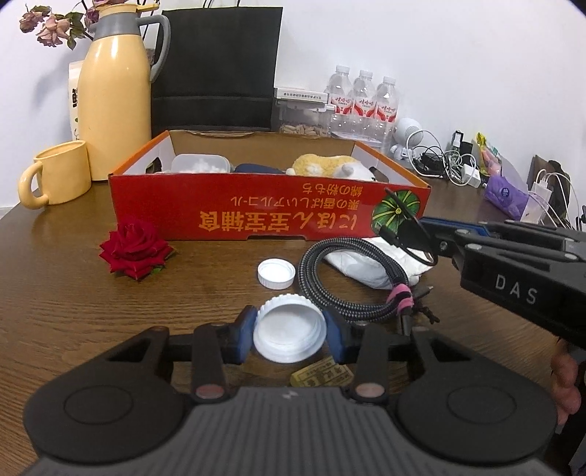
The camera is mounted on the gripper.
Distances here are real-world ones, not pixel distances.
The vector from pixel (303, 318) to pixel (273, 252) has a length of 124mm.
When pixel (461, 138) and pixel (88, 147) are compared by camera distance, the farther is pixel (461, 138).
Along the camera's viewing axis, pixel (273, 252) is 253mm out.
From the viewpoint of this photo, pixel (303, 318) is 134mm away.
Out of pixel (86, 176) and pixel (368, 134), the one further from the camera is pixel (368, 134).
